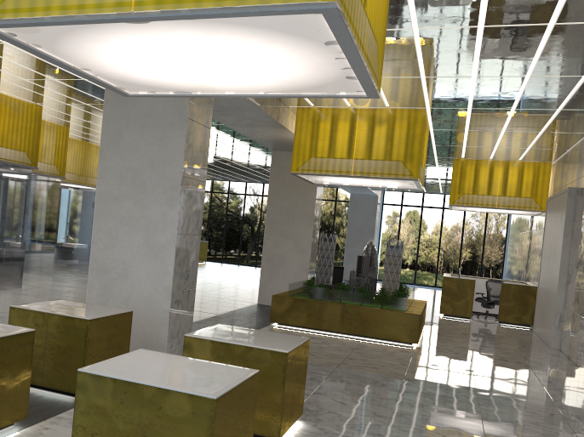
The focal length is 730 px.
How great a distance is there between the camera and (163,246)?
1253 cm

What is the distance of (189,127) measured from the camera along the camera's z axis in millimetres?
12648

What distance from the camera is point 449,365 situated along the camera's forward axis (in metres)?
17.7

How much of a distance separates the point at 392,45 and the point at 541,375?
27.8 feet

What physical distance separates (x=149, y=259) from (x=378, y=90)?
560cm

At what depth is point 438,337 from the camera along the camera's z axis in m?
22.9

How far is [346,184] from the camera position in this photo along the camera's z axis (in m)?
22.8

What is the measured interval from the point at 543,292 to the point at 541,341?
2208 millimetres

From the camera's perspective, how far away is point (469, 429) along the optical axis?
1155cm

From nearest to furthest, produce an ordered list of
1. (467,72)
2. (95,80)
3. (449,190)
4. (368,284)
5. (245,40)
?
(245,40) → (95,80) → (467,72) → (368,284) → (449,190)

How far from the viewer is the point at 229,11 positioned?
551cm

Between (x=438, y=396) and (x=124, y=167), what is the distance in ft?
21.8

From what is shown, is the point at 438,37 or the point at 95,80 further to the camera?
the point at 438,37

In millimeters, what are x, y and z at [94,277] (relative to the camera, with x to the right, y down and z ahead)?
(-3434, 1064, 12736)

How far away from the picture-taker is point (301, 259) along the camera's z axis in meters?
26.1

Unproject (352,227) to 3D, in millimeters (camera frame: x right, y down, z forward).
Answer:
(3460, 564, 48311)

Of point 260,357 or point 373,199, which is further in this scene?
point 373,199

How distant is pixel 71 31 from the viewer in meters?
6.15

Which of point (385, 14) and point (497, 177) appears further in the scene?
point (497, 177)

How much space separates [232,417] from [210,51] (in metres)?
3.33

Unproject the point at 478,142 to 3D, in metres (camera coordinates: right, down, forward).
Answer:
(5.45, -2.34, 25.38)

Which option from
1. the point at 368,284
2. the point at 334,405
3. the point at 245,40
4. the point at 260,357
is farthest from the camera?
the point at 368,284

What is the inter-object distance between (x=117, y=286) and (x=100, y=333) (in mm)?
2866
